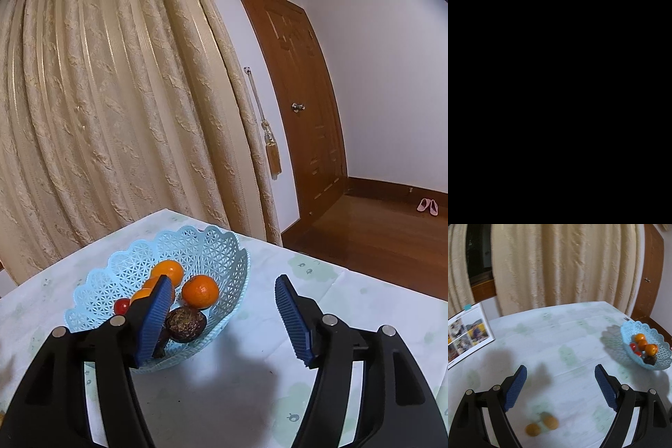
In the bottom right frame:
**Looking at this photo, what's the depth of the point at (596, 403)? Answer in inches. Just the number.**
6.9

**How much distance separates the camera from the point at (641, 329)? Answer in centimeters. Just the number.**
31.4

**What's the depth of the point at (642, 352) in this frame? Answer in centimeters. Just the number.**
26.8

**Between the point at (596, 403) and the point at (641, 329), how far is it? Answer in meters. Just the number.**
0.319

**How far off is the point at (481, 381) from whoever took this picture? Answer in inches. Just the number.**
7.9

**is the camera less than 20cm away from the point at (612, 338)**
No

